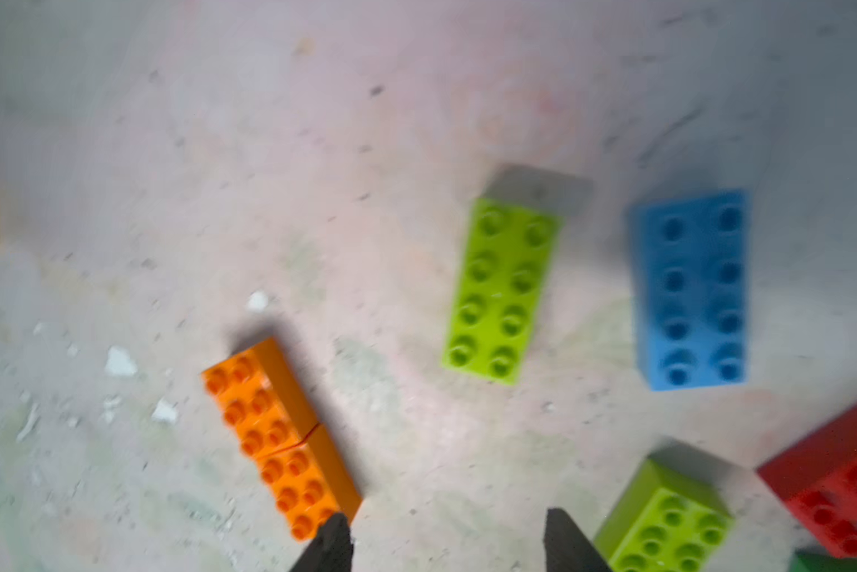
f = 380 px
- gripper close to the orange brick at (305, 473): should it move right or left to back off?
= right
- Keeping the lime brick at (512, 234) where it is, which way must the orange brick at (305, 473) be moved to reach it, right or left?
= right
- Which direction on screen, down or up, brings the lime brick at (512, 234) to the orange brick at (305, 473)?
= down
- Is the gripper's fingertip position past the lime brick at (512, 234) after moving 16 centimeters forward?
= yes
